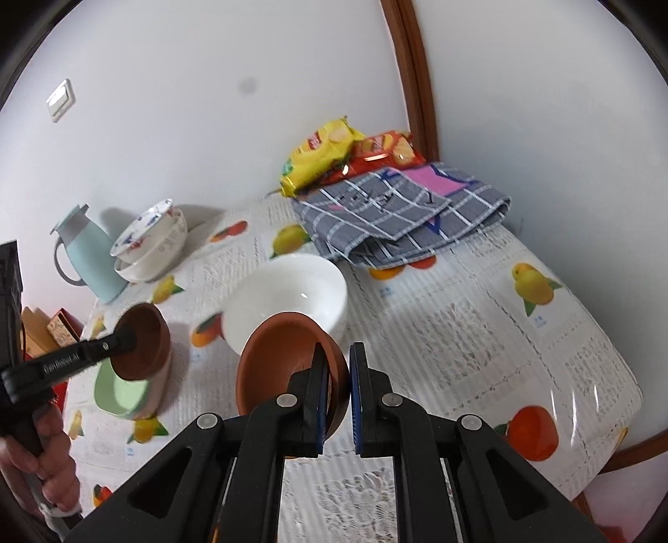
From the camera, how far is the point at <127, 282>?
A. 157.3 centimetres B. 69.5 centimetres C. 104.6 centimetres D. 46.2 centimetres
D
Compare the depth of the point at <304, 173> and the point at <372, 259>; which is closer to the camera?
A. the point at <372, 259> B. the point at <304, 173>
A
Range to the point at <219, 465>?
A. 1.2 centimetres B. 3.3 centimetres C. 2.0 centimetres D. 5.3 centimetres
D
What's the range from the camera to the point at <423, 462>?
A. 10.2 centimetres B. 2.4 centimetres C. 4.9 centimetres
C
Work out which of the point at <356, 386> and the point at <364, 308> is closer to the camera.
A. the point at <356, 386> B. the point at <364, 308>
A
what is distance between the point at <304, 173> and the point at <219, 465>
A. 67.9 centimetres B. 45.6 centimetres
B
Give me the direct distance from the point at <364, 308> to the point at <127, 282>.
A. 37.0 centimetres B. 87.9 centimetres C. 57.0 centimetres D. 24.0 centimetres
C
